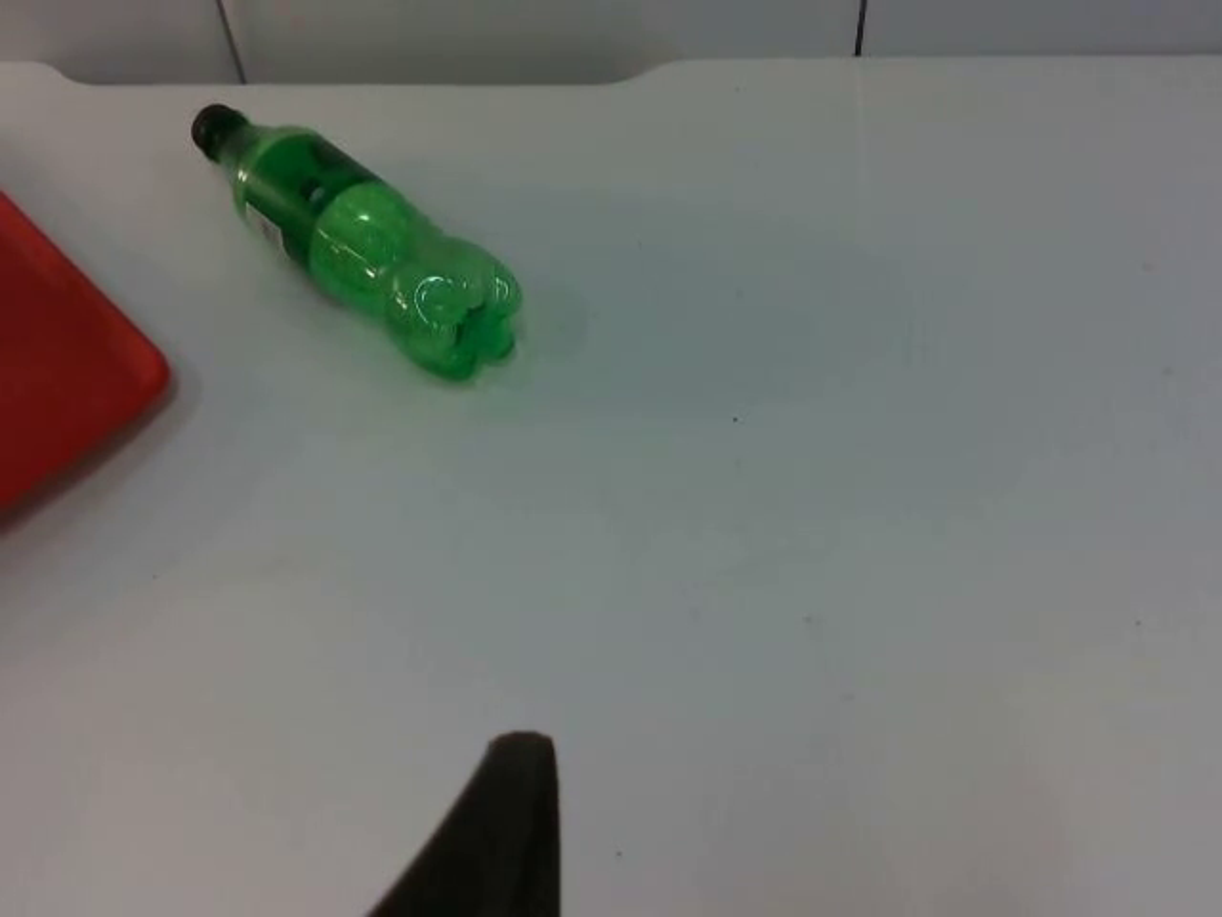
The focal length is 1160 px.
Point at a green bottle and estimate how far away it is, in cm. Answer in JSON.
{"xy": [443, 297], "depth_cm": 52.2}
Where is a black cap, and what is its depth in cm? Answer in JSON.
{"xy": [214, 125], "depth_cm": 63.5}
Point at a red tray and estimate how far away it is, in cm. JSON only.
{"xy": [83, 373], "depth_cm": 56.7}
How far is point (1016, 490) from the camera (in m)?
0.497
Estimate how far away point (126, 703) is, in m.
0.451
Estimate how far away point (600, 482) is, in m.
0.512
